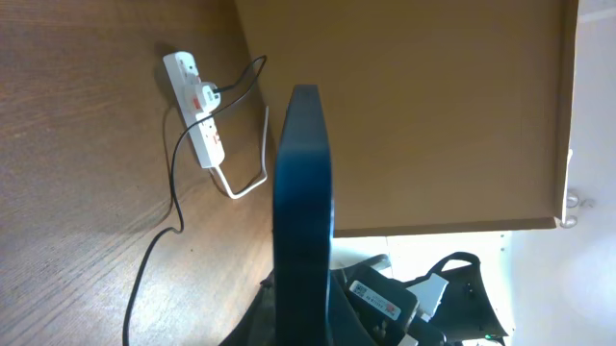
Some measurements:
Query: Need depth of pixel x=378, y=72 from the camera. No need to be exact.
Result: 848 millimeters
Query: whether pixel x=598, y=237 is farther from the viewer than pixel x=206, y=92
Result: yes
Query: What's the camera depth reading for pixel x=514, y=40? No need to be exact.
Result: 758 millimeters
